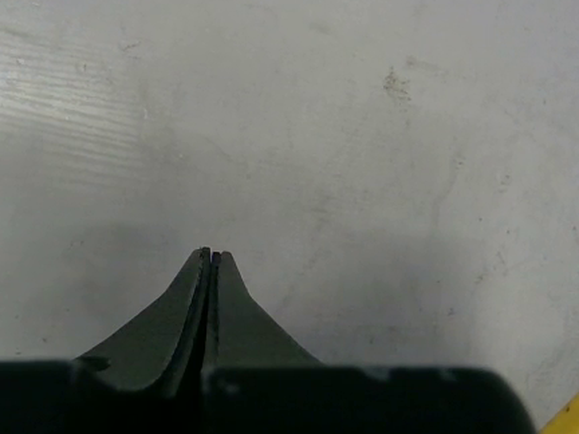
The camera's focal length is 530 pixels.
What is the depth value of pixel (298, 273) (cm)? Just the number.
25.9

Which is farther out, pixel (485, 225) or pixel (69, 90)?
pixel (485, 225)

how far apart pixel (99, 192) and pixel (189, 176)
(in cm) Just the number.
3.9

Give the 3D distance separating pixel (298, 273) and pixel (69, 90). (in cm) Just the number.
13.4

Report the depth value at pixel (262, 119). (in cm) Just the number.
24.0

